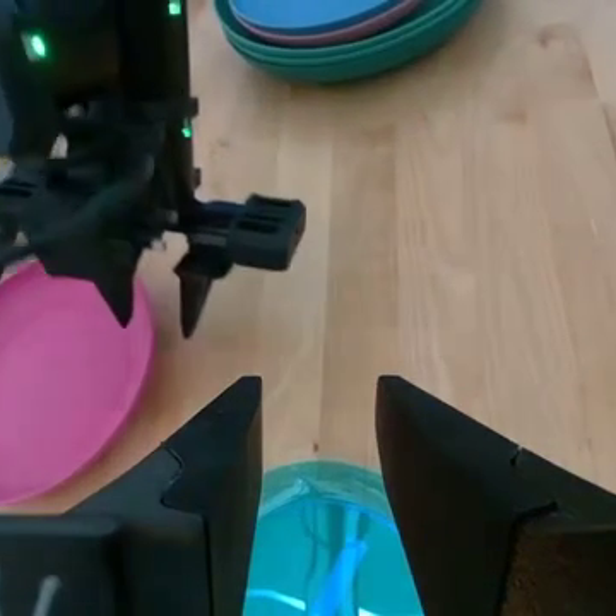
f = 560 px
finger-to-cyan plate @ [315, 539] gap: 8.2 inches.
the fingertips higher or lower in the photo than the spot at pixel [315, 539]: Higher.
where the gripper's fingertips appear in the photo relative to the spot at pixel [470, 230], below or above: Below.
